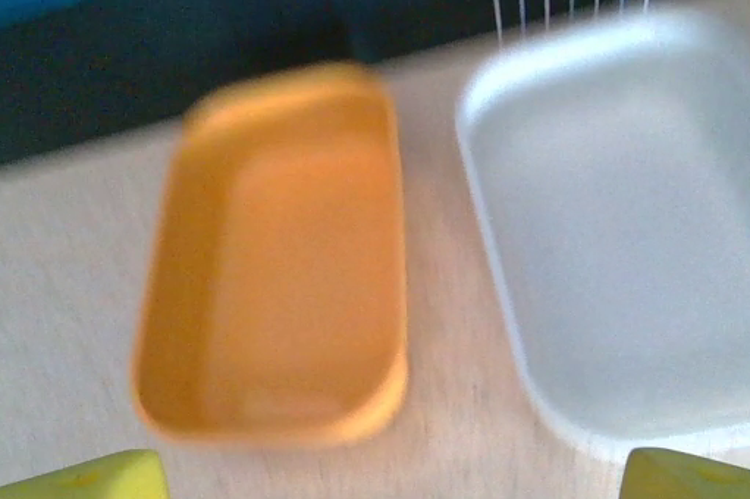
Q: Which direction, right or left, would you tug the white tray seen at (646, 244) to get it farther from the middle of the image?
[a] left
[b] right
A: b
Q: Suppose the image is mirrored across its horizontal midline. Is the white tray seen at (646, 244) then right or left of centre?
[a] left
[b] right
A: b
